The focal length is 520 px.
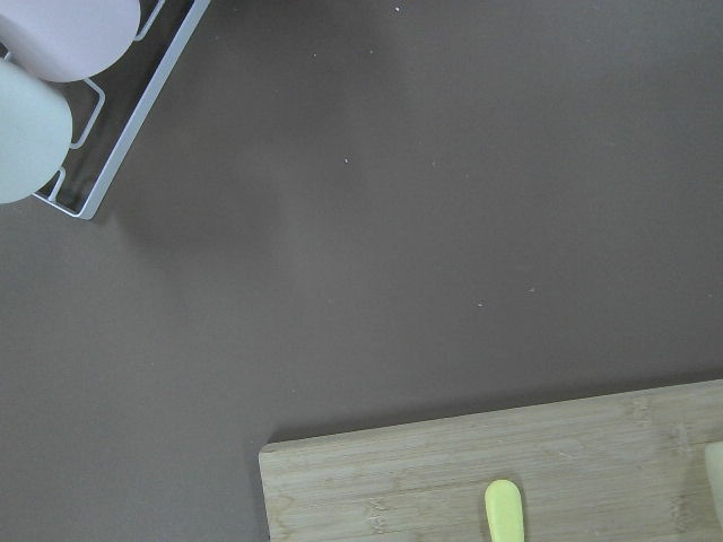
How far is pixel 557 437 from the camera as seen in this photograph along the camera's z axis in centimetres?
32.7

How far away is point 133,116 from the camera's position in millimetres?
354

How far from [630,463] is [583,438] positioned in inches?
1.26

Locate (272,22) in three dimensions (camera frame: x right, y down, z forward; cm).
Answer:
(-6.2, -17.5, 36.5)

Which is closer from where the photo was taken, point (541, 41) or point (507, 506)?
point (507, 506)

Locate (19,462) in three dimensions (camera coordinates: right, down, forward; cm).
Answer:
(-24.0, 13.3, 36.6)

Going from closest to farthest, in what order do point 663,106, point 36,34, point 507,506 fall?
point 36,34
point 507,506
point 663,106

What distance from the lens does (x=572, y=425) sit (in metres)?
0.33

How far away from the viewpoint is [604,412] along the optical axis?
326 millimetres

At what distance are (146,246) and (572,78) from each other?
31.2 centimetres

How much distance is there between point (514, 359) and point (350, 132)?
7.42 inches

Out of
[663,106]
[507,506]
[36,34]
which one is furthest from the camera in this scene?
[663,106]

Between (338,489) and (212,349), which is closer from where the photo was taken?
(338,489)

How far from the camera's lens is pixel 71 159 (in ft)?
1.18

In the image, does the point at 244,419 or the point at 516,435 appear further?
the point at 244,419

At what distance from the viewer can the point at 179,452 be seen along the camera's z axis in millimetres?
359

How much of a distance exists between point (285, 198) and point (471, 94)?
0.475ft

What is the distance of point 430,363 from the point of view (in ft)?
1.15

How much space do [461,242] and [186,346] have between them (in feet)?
0.66

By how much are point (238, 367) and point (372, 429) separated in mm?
100

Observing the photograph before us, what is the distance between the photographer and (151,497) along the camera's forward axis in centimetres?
35.8

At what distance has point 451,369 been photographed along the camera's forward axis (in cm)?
34.9

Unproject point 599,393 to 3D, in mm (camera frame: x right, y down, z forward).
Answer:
(155, 79, 342)
